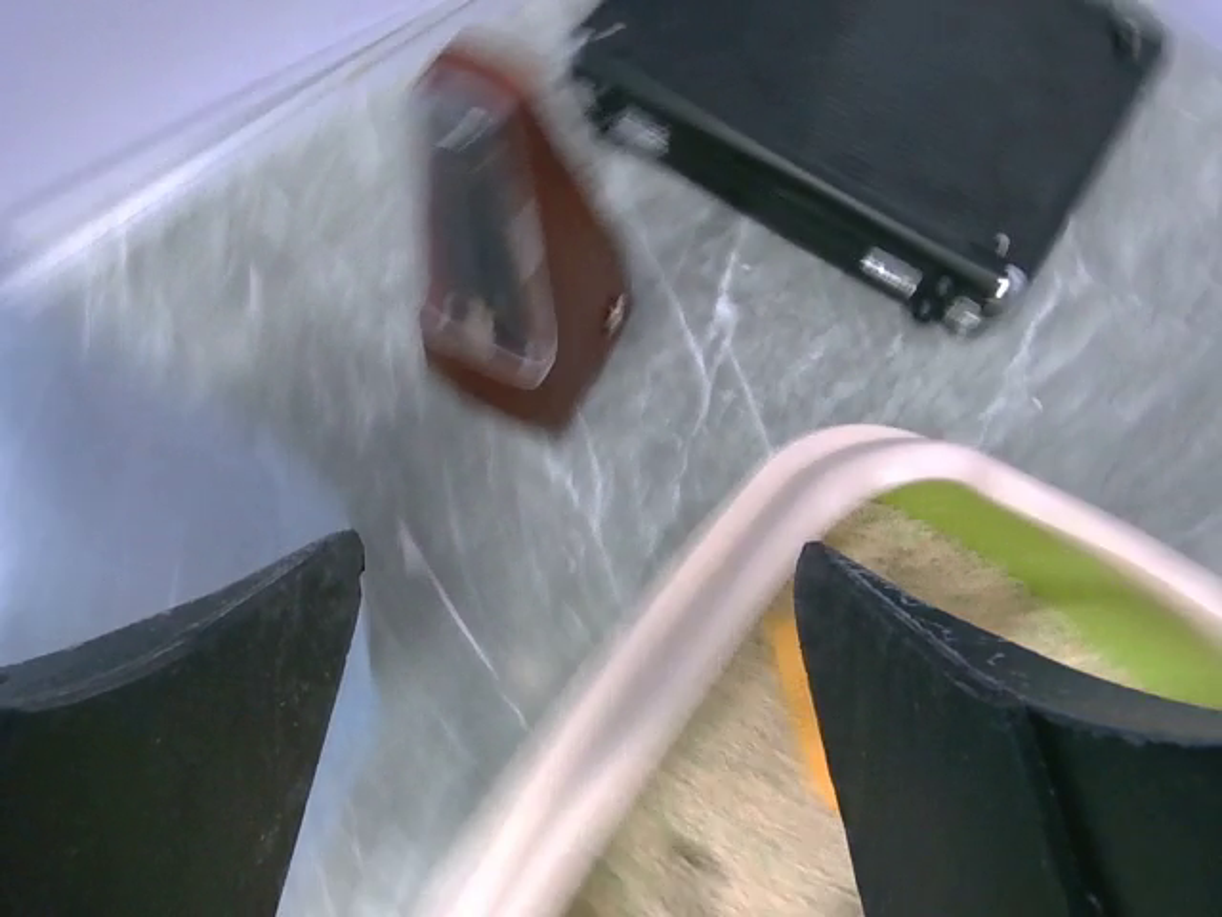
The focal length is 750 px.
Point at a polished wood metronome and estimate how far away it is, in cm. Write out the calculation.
Pixel: (527, 304)
Edges: (427, 235), (609, 234)
Size in the image = √((609 - 427)² + (235 - 234)²) = 182 px
Actual size ≈ 8.7 cm
Distance from the camera = focal length × actual size / size in the image = 750 × 8.7 / 182 = 35.9 cm
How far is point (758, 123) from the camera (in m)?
0.415
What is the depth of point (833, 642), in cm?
12.3
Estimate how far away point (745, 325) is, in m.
0.452
